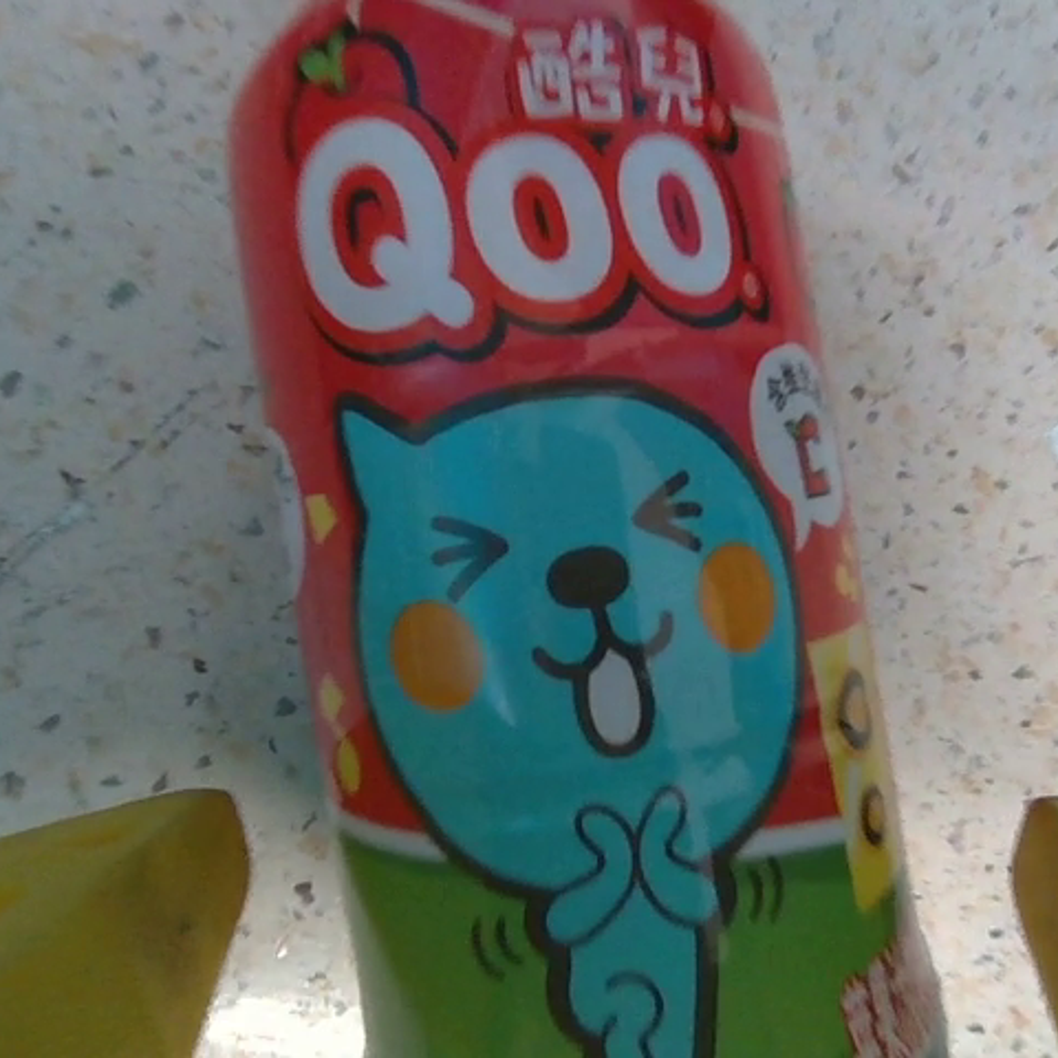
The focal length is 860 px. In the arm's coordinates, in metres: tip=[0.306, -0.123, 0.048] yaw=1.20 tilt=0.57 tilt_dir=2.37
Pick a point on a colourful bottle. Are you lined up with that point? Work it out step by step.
Colourful bottle: at (583, 607)
Where the gripper would land: (626, 843)
Offset right in the image ≈ -0.010 m
Offset up in the image ≈ 0.026 m
Image right, in the arm's axes = (cos(yaw), sin(yaw)) = (cos(1.20), sin(1.20)) = (0.362, 0.932)
Image up, in the arm's axes = (-sin(yaw), cos(yaw)) = (-0.932, 0.362)
Move = offset right · image right + offset up · image up = -0.010 · (0.362, 0.932) + 0.026 · (-0.932, 0.362) = (-0.028, 0.000) m
New position = tip + move = (0.306, -0.123) + (-0.028, 0.000) = (0.278, -0.123) m
Distance to move = √((-0.028)² + 0.000²) = 0.028 m
Lined up (within 0.02 m)? 0.028 ≥ 0.02, so no
